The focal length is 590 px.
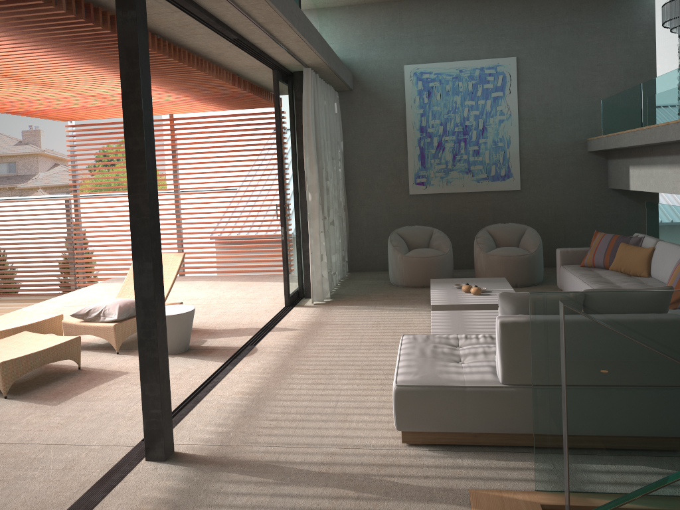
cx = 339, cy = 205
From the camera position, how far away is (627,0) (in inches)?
346

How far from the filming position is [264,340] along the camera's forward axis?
579cm

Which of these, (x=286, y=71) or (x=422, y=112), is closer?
(x=286, y=71)

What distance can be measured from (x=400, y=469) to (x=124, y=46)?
9.02 feet

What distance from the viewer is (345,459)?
3.27 metres

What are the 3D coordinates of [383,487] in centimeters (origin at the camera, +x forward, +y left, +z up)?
(297, -22, -142)

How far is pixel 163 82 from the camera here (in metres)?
6.84

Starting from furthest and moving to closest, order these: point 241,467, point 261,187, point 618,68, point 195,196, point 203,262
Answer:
point 195,196 → point 261,187 → point 203,262 → point 618,68 → point 241,467

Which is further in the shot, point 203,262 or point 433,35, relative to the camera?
point 203,262

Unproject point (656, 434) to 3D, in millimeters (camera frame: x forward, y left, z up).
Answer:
(2766, -1491, -1079)

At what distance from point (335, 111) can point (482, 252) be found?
9.95 ft

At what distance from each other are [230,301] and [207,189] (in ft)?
38.6

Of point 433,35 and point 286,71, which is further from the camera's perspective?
point 433,35

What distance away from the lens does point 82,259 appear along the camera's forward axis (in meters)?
10.5

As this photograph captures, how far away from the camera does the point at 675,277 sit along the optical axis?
4588 millimetres

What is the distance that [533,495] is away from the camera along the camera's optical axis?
9.30 ft

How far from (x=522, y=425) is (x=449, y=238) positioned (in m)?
6.20

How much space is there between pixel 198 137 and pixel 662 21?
7.37 metres

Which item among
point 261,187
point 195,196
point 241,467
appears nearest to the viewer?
point 241,467

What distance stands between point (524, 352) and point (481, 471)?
666 mm

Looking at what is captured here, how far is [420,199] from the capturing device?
941 centimetres

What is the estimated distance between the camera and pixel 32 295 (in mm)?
10607

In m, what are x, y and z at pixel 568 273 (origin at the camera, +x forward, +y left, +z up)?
(6.55, -2.55, -0.76)
